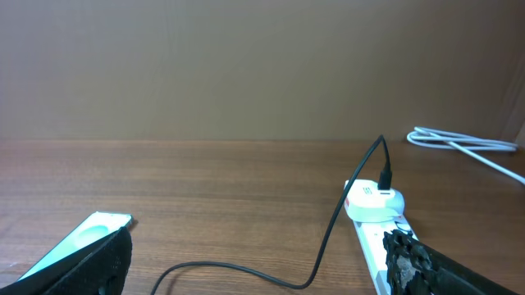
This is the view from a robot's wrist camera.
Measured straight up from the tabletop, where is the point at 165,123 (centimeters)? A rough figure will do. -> Measured up from the tabletop, the point at 165,123 is at 4 cm.
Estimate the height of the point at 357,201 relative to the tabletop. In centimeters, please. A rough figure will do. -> Measured up from the tabletop, the point at 357,201 is at 5 cm.
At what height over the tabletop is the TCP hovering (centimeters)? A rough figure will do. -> The fingertips are 19 cm off the tabletop.
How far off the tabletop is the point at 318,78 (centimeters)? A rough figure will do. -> Relative to the tabletop, the height of the point at 318,78 is 14 cm.
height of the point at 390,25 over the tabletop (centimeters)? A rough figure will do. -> Measured up from the tabletop, the point at 390,25 is at 25 cm.
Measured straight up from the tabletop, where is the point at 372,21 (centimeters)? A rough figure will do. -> The point at 372,21 is 26 cm above the tabletop.
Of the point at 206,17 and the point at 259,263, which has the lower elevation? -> The one that's lower is the point at 259,263.
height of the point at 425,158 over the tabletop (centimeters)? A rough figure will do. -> Relative to the tabletop, the height of the point at 425,158 is 0 cm.
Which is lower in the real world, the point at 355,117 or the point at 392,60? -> Of the point at 355,117 and the point at 392,60, the point at 355,117 is lower.
